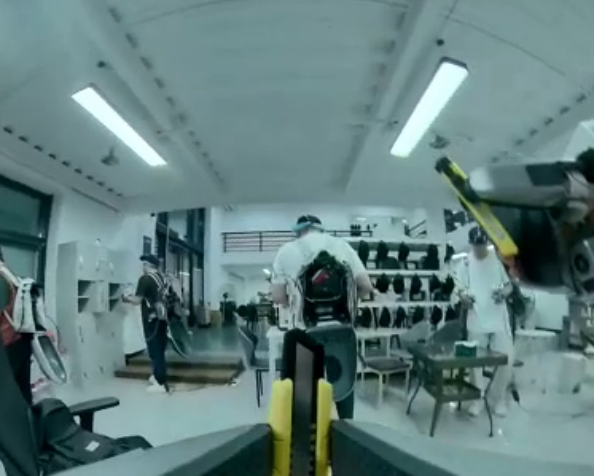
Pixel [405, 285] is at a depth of 2.92 m.
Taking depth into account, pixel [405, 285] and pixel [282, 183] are 2.30 m apart.
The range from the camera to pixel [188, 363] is 2.83 m.
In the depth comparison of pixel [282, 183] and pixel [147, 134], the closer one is pixel [147, 134].
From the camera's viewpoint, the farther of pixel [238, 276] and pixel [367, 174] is pixel [238, 276].
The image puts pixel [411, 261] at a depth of 3.06 m.
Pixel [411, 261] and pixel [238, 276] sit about 3.25 m from each other.
